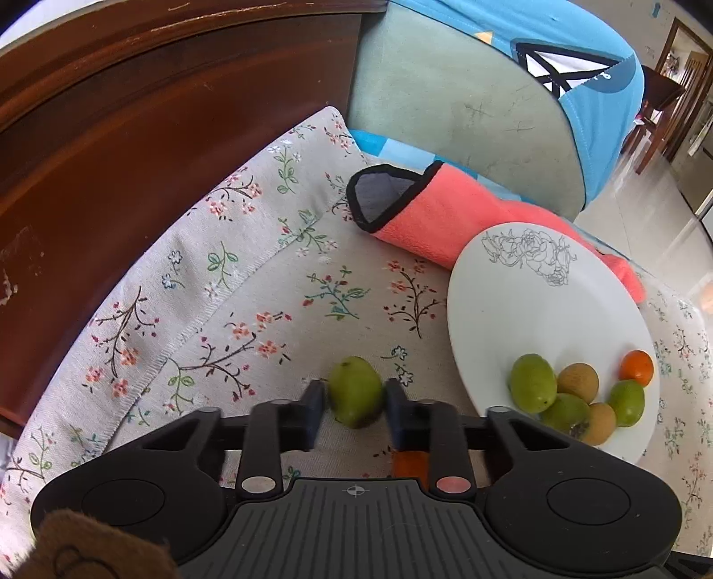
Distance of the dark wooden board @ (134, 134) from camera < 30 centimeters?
yes
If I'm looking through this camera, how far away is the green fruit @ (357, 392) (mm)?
I'd say 145 millimeters.
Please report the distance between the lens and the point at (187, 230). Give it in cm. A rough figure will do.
Looks like 18 centimeters.
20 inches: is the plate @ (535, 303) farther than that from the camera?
no
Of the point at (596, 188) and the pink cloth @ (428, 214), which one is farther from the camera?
Looks like the point at (596, 188).
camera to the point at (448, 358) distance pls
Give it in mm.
I'd say 193 millimeters.
